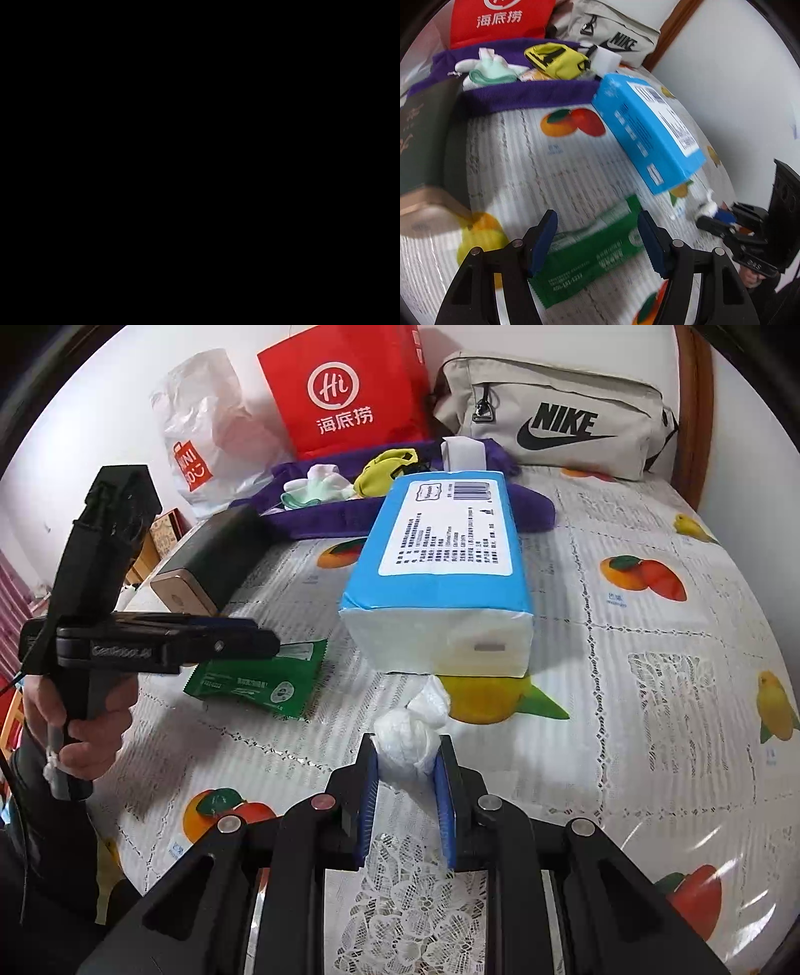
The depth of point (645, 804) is 10.3cm.
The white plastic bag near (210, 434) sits 30.8cm from the camera.
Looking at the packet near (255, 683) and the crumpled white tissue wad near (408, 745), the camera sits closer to the crumpled white tissue wad.
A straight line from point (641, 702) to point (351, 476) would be 45.2cm long.
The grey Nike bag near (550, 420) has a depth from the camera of 27.2cm.
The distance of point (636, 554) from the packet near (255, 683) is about 32.3cm.
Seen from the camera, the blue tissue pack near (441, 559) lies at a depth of 14.0cm.
